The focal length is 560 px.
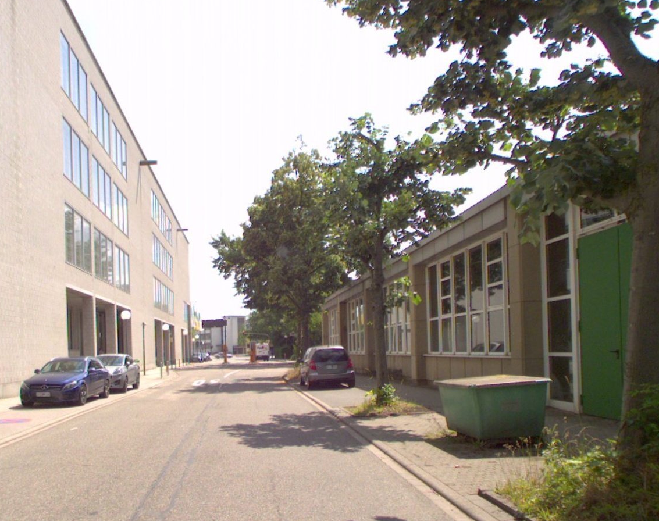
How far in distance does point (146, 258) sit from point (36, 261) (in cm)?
2766

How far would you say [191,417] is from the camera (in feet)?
40.1

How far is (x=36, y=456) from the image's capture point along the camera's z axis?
307 inches

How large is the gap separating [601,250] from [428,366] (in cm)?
962

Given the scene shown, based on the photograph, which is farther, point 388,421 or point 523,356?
point 523,356

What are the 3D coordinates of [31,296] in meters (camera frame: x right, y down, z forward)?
(-12.00, 1.29, 21.02)

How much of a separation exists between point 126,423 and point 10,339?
9975mm

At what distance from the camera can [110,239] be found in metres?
35.5

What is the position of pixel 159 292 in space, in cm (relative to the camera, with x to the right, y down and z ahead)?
(-1750, 310, 5545)

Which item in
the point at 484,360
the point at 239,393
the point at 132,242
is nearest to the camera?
the point at 484,360

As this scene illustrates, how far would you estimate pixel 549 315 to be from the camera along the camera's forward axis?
1312 cm

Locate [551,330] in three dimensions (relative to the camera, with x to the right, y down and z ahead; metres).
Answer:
(4.58, 1.55, 12.98)

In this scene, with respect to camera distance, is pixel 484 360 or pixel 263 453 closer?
pixel 263 453

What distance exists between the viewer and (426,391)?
1761 centimetres

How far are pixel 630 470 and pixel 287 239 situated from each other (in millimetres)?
21992

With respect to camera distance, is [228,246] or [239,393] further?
[228,246]

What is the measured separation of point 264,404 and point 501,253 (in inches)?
283

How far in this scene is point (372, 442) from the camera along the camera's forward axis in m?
8.99

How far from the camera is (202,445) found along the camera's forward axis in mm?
8328

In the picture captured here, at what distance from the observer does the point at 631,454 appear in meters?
4.79

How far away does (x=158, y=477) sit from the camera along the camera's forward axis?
629 centimetres

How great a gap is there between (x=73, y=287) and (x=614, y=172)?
86.1ft

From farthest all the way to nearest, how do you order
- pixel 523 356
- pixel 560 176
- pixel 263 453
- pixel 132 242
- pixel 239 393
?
pixel 132 242, pixel 239 393, pixel 523 356, pixel 263 453, pixel 560 176
